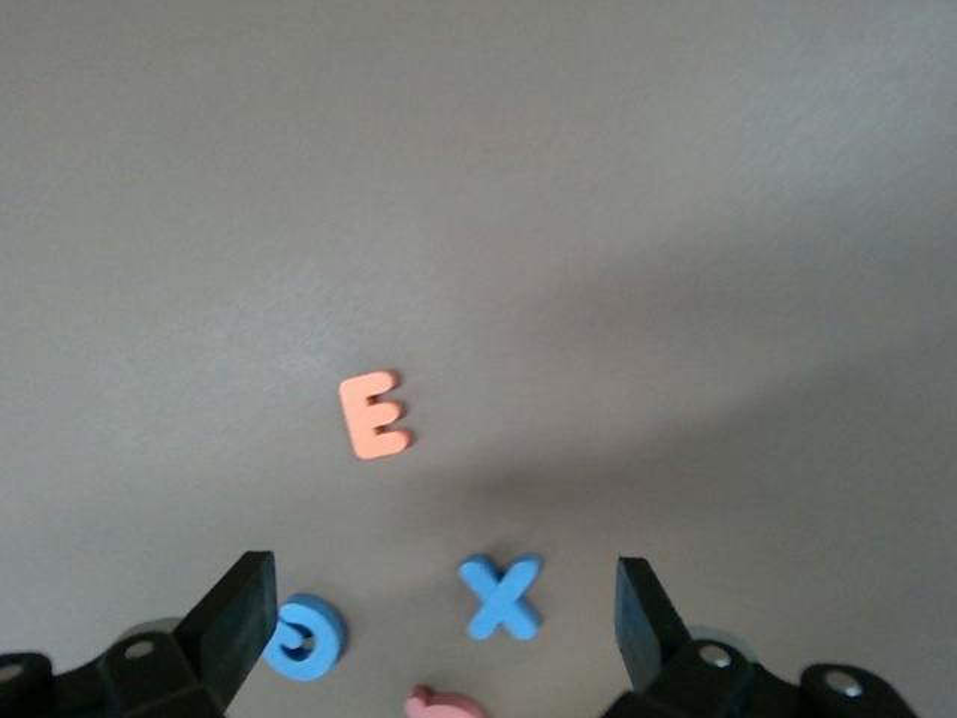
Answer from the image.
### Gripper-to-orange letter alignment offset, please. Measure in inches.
Move 1.3in to the left and 1.5in up to align with the orange letter.

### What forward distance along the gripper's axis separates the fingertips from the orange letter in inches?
Still 2.3in.

